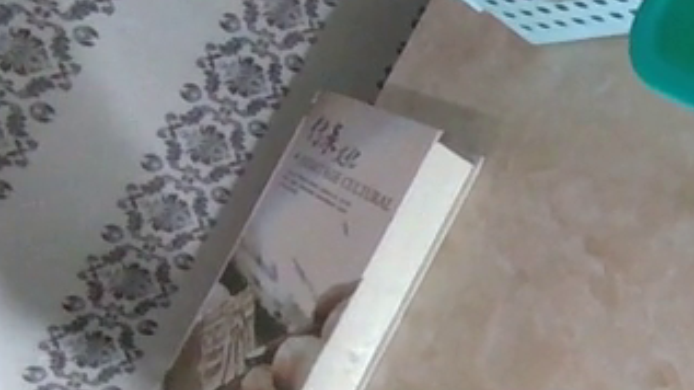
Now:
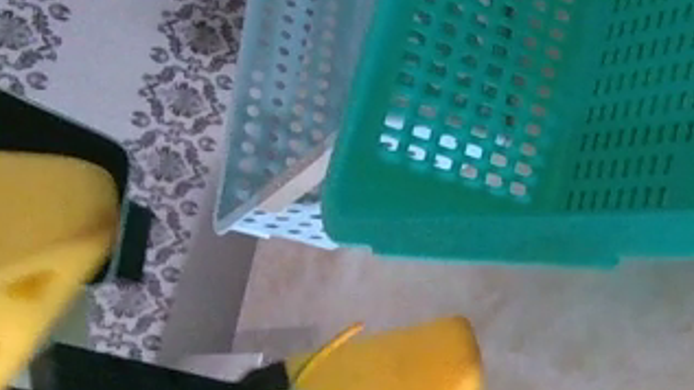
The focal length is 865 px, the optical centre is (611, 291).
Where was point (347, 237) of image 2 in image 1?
[663, 86]
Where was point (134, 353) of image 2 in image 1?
[274, 69]
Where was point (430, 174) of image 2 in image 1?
out of view
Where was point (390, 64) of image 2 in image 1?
out of view
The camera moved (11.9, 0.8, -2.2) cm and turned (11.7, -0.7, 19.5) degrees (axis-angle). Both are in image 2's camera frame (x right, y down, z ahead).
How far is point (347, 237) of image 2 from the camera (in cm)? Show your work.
Match in image 1: (663, 86)
Lens distortion: small
Corrected for the turn = (663, 86) rotated by (-11.7, 0.7, -19.5) degrees = (632, 256)
Shift in x = 632 - 347 = 285 px
Pixels from centre = 632 - 611 = 21 px
Depth = (focal length · move right - pixels from centre · move ahead) / shift = (865 · 11.9 - 21 · (-2.2)) / 285 = (10293.5 - (-46.2)) / 285 = 10339.7 / 285 = 36.3 cm
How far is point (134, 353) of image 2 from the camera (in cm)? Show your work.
Match in image 1: (274, 69)
Lens distortion: small
Corrected for the turn = (274, 69) rotated by (-11.7, 0.7, -19.5) degrees = (268, 367)
Shift in x = 268 - 134 = 134 px
Pixels from centre = 268 - 611 = -343 px
Depth = (focal length · move right - pixels from centre · move ahead) / shift = (865 · 11.9 - (-343) · (-2.2)) / 134 = (10293.5 - 754.6) / 134 = 9538.9 / 134 = 71.2 cm
